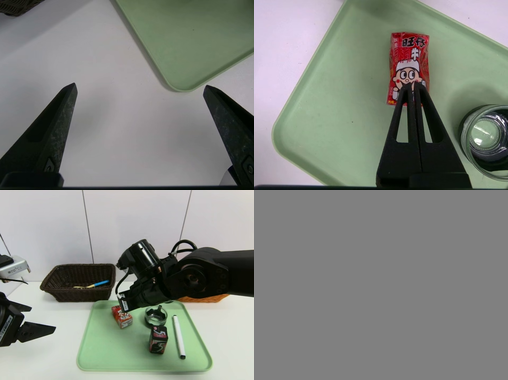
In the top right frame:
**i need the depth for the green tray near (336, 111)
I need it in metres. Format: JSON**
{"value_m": 0.242}

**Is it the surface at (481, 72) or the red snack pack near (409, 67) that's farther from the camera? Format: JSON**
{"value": "surface at (481, 72)"}

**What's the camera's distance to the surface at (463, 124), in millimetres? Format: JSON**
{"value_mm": 189}

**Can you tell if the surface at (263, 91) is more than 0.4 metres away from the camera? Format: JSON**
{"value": false}

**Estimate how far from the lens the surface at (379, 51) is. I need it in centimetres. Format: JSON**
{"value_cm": 23.5}

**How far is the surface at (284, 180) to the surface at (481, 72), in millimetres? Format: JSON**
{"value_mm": 308}

